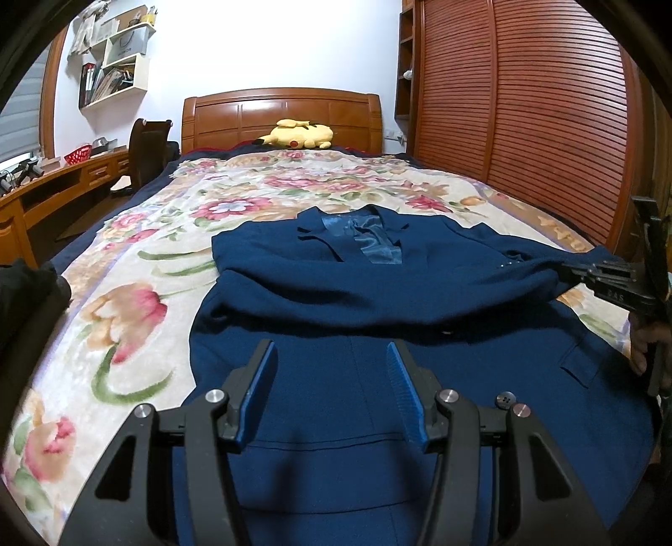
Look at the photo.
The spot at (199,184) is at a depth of 85.4 cm.
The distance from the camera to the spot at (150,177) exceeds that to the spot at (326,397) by 82.7 cm.
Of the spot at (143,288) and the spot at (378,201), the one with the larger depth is the spot at (378,201).
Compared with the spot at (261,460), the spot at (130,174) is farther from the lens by 71.2 cm.
